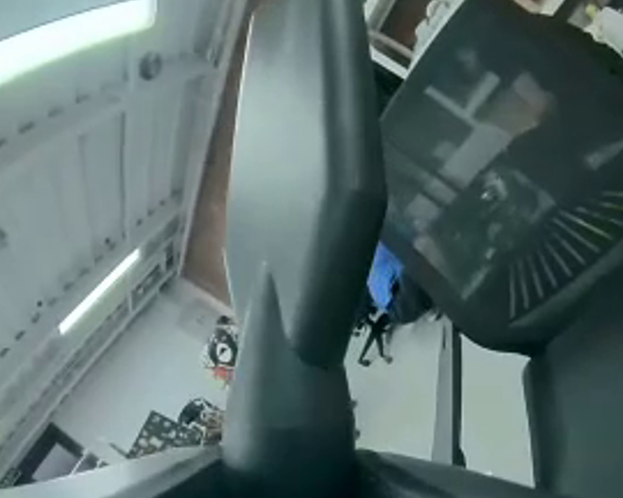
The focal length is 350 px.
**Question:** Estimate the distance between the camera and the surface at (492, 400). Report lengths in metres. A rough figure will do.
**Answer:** 1.4 m.

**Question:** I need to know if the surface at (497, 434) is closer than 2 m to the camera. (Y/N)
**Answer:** Y.

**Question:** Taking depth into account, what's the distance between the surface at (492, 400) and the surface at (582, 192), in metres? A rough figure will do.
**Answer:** 1.3 m.

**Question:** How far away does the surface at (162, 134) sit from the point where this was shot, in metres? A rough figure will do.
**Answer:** 3.7 m.

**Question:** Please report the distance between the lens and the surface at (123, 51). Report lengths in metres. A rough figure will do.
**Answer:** 2.4 m.

